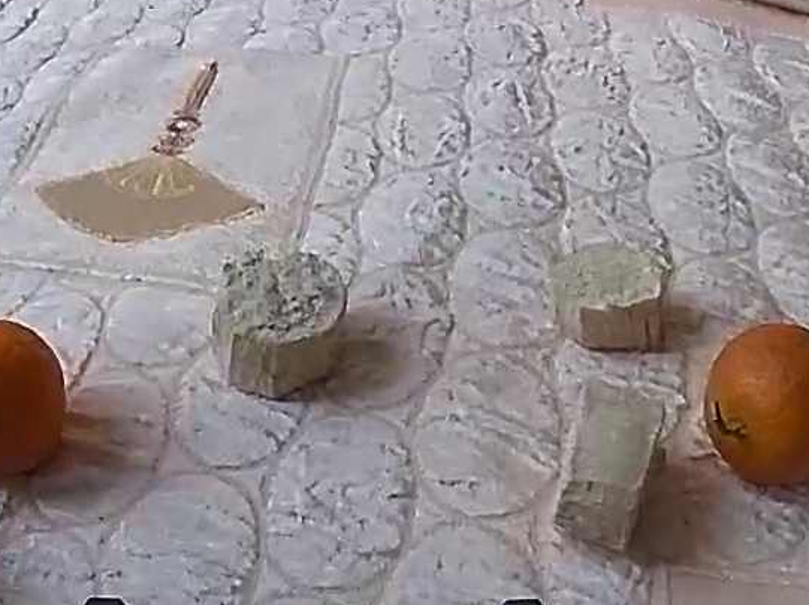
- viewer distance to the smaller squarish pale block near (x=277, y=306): 0.205 m
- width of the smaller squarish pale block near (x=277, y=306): 0.028 m
